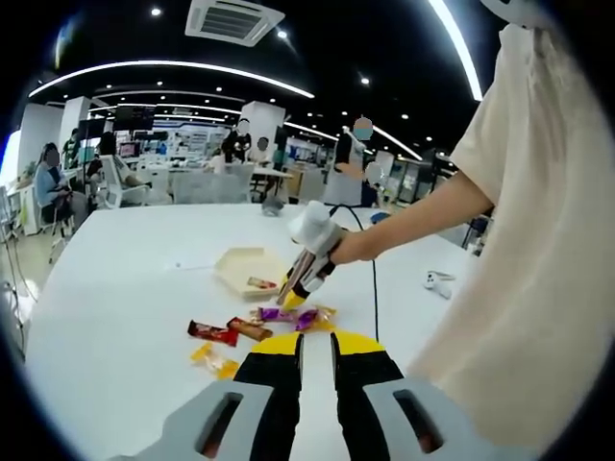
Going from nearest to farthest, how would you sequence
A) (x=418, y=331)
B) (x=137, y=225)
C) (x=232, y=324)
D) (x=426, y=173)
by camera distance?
(x=232, y=324) < (x=418, y=331) < (x=137, y=225) < (x=426, y=173)

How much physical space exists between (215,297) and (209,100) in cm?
659.2

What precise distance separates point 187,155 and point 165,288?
605.3cm

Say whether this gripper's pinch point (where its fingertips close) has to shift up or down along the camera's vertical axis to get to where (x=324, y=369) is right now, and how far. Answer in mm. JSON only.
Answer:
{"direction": "down", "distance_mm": 184}

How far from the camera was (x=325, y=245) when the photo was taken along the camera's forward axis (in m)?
0.332

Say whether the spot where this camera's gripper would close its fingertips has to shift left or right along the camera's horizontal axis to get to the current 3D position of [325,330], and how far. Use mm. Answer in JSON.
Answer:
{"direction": "right", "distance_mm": 28}

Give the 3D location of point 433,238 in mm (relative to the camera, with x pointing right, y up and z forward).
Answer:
(994, -10, 1474)

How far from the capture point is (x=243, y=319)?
0.377 m

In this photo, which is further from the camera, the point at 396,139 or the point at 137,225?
the point at 396,139

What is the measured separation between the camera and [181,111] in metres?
4.411

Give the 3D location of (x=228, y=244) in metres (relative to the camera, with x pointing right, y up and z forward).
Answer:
(-0.290, -0.024, 0.653)

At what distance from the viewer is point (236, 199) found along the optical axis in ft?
3.981

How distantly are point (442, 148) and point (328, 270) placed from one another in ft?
21.146

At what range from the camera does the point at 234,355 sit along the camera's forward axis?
0.951 ft

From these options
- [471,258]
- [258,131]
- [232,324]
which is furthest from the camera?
[258,131]

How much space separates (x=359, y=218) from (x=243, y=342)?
4.100 feet

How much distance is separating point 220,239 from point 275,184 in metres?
3.322

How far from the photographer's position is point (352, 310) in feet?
1.586

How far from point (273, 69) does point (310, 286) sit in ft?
14.694

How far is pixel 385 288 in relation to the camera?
0.618m

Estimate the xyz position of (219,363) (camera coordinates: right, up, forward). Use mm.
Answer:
(-146, -196, 249)

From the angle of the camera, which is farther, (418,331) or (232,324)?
(418,331)

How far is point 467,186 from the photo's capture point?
237 millimetres

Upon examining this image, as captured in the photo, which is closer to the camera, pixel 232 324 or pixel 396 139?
pixel 232 324

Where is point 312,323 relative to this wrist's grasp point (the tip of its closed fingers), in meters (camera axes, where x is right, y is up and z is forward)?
(0.001, -0.132, 0.283)

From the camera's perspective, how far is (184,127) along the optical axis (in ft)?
15.033

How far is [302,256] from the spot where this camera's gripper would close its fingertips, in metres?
0.255
